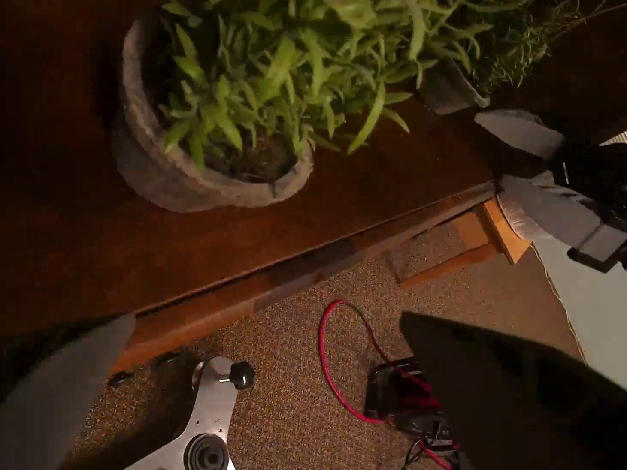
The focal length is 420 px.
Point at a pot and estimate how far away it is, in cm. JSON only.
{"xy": [445, 88], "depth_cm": 46.3}
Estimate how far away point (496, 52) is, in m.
0.41
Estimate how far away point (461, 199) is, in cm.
46.4
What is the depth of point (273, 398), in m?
1.08
